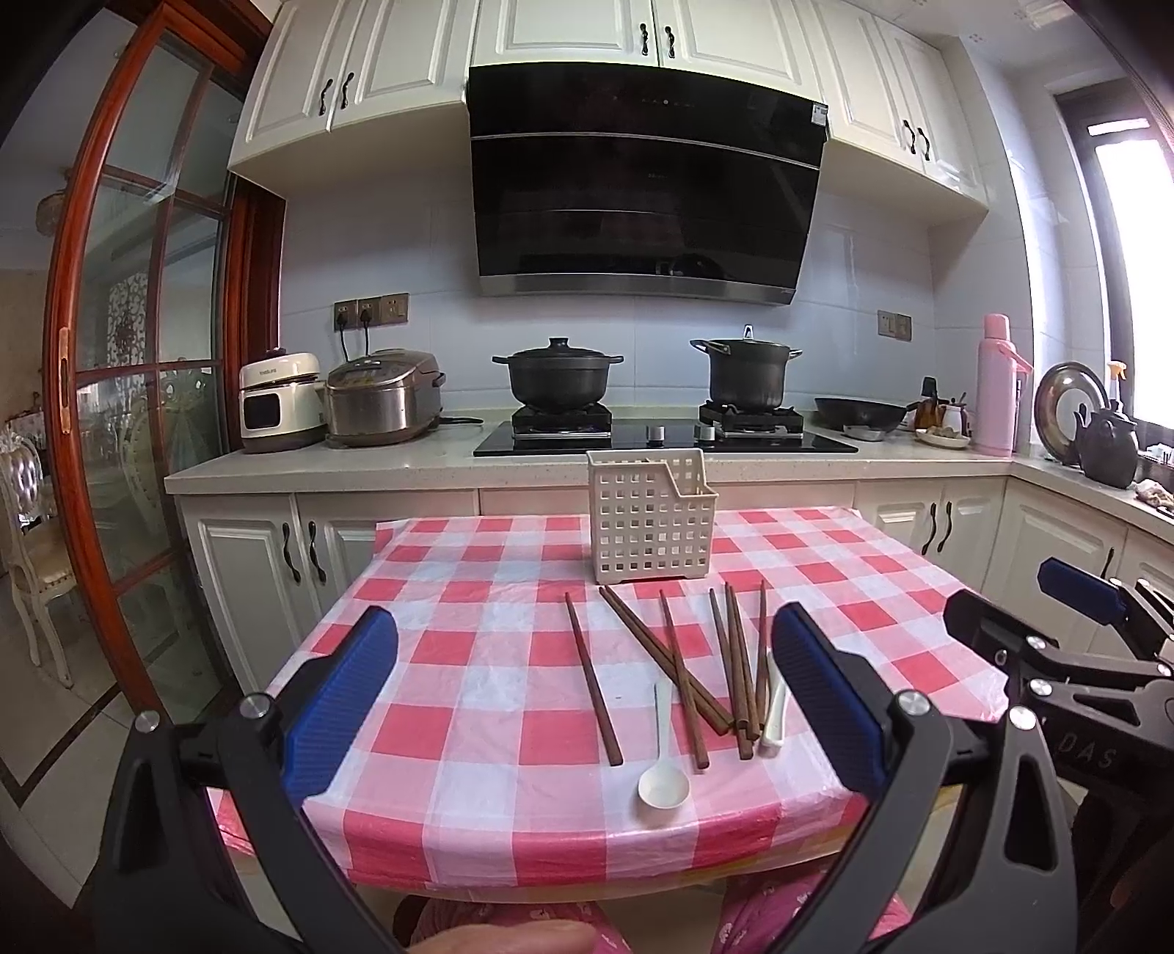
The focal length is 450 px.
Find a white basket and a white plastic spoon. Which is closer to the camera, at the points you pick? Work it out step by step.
White basket: pixel (654, 505), depth ≈ 50.8 cm
White plastic spoon: pixel (662, 787), depth ≈ 23.9 cm
Depths: 23.9 < 50.8
Closer to the camera: white plastic spoon
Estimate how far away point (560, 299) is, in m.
1.238
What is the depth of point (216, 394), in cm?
107.4
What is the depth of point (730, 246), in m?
1.067
